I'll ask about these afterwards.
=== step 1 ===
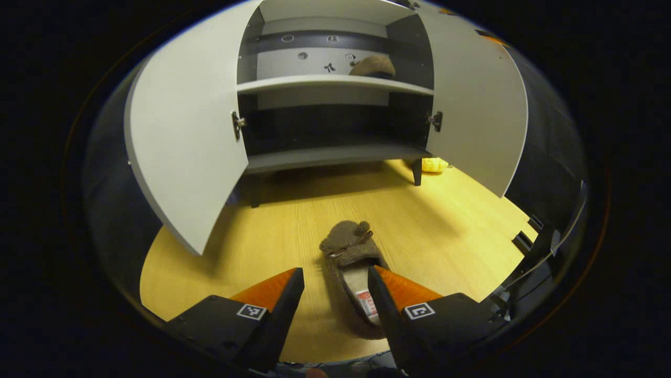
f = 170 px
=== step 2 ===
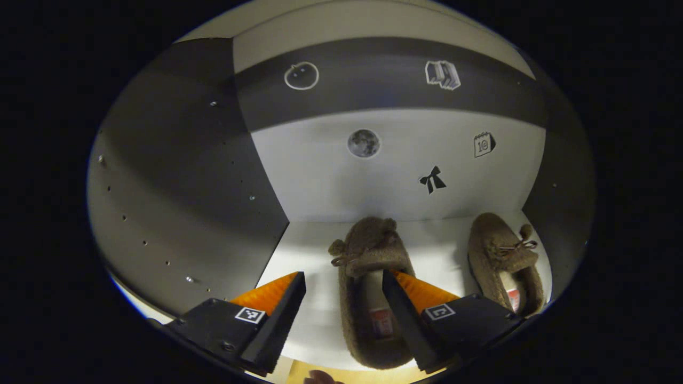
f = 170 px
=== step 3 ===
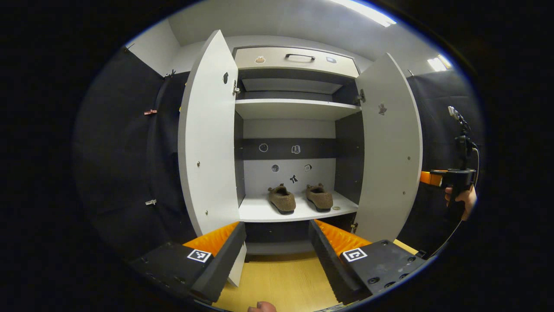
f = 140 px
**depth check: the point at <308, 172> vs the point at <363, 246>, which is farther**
The point at <308, 172>

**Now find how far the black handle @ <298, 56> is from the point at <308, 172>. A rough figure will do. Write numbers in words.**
Six hundred thirty-three millimetres

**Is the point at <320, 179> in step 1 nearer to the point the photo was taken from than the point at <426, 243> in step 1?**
No

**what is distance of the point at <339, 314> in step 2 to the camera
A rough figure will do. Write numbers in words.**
One hundred fifty-four millimetres

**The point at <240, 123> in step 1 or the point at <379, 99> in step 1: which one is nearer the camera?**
The point at <240, 123> in step 1

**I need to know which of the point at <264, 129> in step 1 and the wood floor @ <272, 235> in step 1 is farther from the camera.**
The point at <264, 129> in step 1

